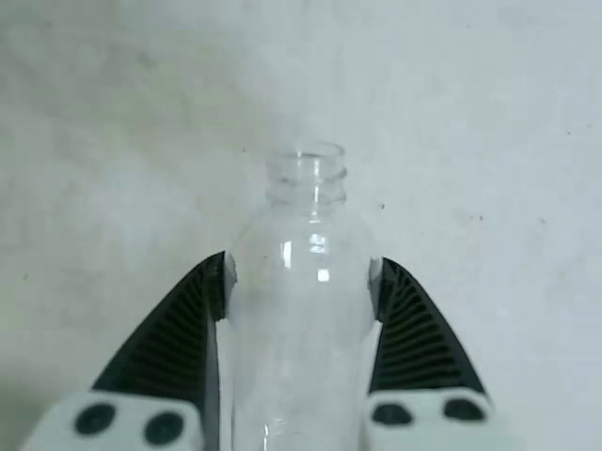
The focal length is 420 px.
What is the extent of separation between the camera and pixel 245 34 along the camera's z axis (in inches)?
6.17

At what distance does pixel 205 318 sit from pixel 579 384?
0.204m

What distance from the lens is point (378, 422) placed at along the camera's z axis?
0.074 meters

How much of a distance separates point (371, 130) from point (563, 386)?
0.166 metres

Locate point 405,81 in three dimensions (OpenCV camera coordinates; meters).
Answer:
(0.037, -0.055, 0.163)

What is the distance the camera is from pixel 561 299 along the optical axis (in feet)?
0.648

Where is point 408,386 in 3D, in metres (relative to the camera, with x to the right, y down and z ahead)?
(0.020, 0.033, 0.087)

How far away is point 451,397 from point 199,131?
134 millimetres

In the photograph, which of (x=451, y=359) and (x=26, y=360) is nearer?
(x=451, y=359)

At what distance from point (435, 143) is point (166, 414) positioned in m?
0.140

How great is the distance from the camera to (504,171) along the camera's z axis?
0.176 m

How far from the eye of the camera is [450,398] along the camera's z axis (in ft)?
0.258

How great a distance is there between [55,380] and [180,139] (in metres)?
0.138

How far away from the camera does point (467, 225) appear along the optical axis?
0.184m

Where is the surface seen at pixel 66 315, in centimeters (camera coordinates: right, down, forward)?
(-11.3, 4.1, 19.7)

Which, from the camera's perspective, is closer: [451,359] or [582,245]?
[451,359]

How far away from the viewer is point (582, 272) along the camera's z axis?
0.633 ft

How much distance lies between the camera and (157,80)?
162 millimetres

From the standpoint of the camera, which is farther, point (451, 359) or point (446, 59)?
point (446, 59)

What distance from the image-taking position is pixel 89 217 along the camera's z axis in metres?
0.181

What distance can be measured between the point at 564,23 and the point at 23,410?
300 mm
